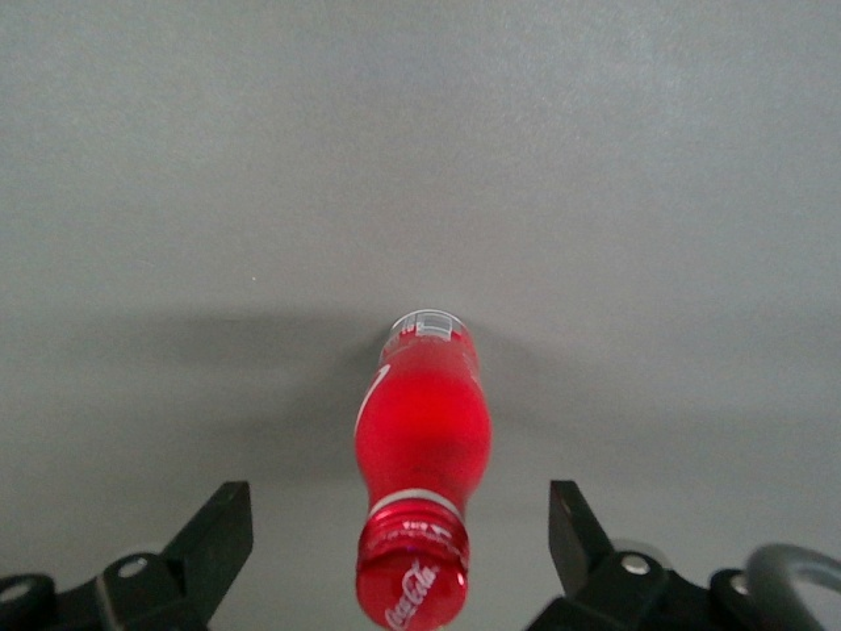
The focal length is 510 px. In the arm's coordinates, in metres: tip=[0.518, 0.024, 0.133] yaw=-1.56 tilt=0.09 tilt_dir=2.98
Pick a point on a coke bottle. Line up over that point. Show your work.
Coke bottle: at (421, 447)
Going straight down, the gripper lands at: (394, 490)
Gap right in the picture ≈ 0.008 m
Gap up in the picture ≈ 0.015 m
Picture right, in the arm's axes = (cos(yaw), sin(yaw)) = (cos(-1.56), sin(-1.56)) = (0.011, -1.000)
Picture up, in the arm's axes = (-sin(yaw), cos(yaw)) = (1.000, 0.011)
Move = gap right × picture right + gap up × picture up = 0.008 × (0.011, -1.000) + 0.015 × (1.000, 0.011) = (0.015, -0.008) m
Goal = tip + move = (0.518, 0.024) + (0.015, -0.008) = (0.533, 0.016) m
Distance to move = √(0.015² + (-0.008)²) = 0.017 m
Already lined up (within 0.02 m)? 0.017 < 0.02, so yes
